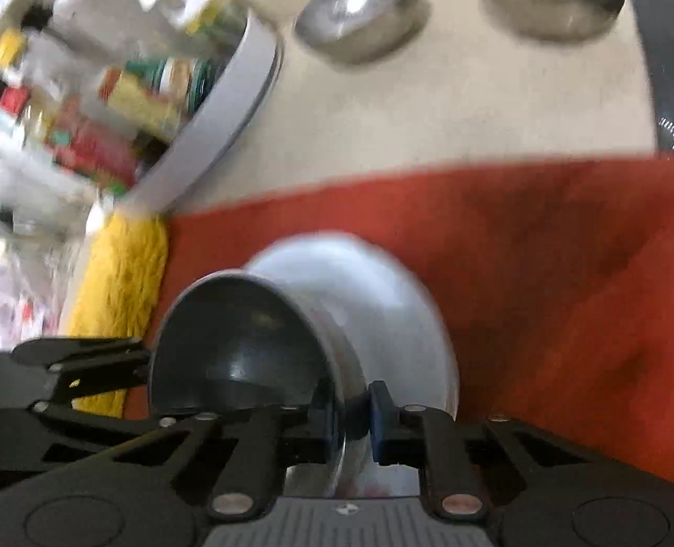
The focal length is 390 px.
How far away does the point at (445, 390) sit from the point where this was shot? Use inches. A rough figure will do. 6
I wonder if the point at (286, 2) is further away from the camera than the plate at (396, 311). Yep.
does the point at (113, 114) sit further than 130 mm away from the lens Yep.
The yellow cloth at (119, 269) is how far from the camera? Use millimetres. 399
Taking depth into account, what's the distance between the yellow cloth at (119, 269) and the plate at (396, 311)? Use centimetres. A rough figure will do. 36
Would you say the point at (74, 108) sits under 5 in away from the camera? Nope.
